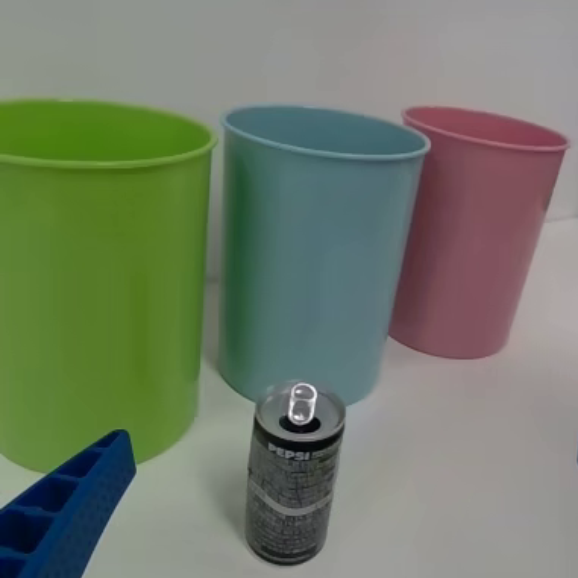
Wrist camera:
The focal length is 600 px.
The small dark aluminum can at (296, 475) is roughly 0.051 metres across.
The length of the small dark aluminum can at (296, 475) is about 0.114 metres.
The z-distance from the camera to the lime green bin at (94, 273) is 0.345 metres.
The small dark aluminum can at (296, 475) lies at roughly 0.330 metres from the camera.
